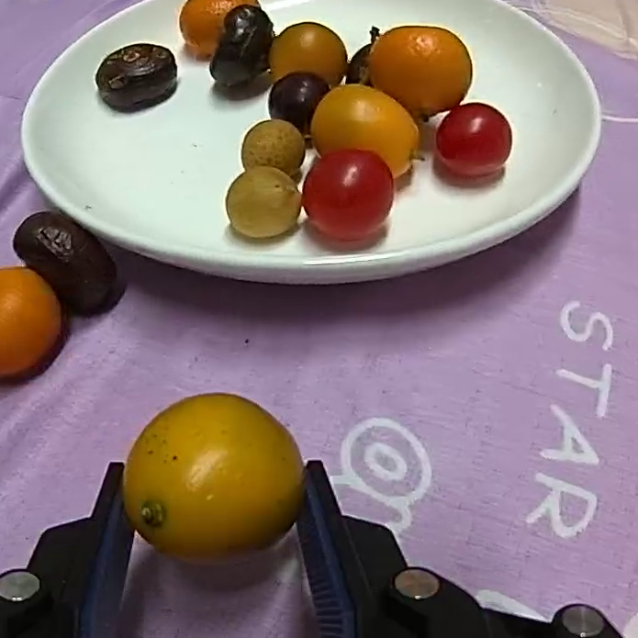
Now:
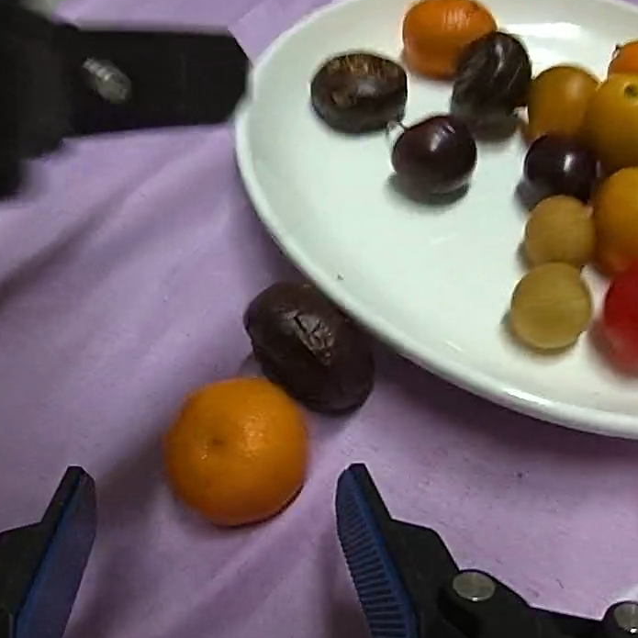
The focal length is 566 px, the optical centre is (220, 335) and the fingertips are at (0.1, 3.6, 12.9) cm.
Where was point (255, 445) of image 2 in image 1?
[10, 314]
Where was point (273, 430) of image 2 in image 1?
[27, 305]
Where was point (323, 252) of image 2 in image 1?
[76, 191]
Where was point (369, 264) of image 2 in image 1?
[117, 196]
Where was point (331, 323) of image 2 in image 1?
[71, 232]
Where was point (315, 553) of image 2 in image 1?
[73, 419]
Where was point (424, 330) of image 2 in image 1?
[158, 234]
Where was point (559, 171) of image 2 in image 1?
[294, 103]
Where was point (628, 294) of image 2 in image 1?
[319, 177]
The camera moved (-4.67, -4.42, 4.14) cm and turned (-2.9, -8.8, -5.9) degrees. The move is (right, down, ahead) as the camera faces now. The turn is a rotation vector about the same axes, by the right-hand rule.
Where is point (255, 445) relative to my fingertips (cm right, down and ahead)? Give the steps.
Same point in image 1: (10, 314)
Lens distortion: small
Corrected for the turn = (10, 314) rotated by (2.9, 8.8, 5.9) degrees = (108, 270)
Parallax in y = 270 − 445 = -175 px
Pixels from centre = 270 − 335 = -65 px
Depth = (focal length × move down − pixels from centre × move ahead) ÷ parallax = (566 × (-4.42) − (-65) × 4.14) ÷ (-175) = (-2501.72 − (-269.1)) ÷ (-175) = -2232.62 ÷ (-175) = 12.8 cm
Right of the camera = (x − centre x) × depth ÷ focal length = (255 − 220) × 12.8 ÷ 566 = 0.8 cm
Down from the camera = (y − centre y) × depth ÷ focal length = (445 − 335) × 12.8 ÷ 566 = 2.5 cm
Offset = (right, down, depth) − fingertips = (0.8, 2.5, 12.8) − (0.1, 3.6, 12.9) = (0.7, -1.1, -0.1) cm
Between the fingers? maybe
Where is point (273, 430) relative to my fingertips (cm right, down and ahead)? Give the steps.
Same point in image 1: (27, 305)
Lens distortion: small
Corrected for the turn = (27, 305) rotated by (2.9, 8.8, 5.9) degrees = (124, 263)
Parallax in y = 263 − 430 = -167 px
Pixels from centre = 263 − 335 = -72 px
Depth = (focal length × move down − pixels from centre × move ahead) ÷ parallax = (566 × (-4.42) − (-72) × 4.14) ÷ (-167) = (-2501.72 − (-298.08)) ÷ (-167) = -2203.64 ÷ (-167) = 13.2 cm
Right of the camera = (x − centre x) × depth ÷ focal length = (273 − 220) × 13.2 ÷ 566 = 1.2 cm
Down from the camera = (y − centre y) × depth ÷ focal length = (430 − 335) × 13.2 ÷ 566 = 2.2 cm
Offset = (right, down, depth) − fingertips = (1.2, 2.2, 13.2) − (0.1, 3.6, 12.9) = (1.1, -1.4, 0.3) cm
Between the fingers? maybe
